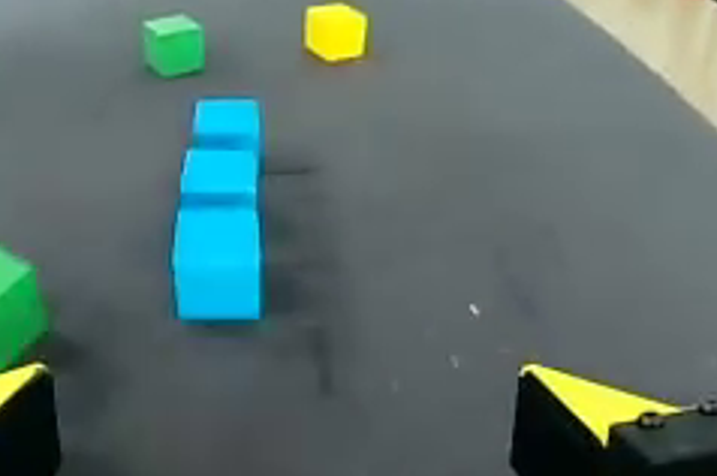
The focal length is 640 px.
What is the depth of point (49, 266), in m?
0.24
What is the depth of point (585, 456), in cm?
7.4
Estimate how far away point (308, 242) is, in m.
0.27
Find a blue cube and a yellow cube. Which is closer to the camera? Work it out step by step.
Blue cube: at (218, 236), depth ≈ 22.3 cm
Yellow cube: at (332, 25), depth ≈ 42.9 cm
Comparison: 22.3 < 42.9
Closer to the camera: blue cube
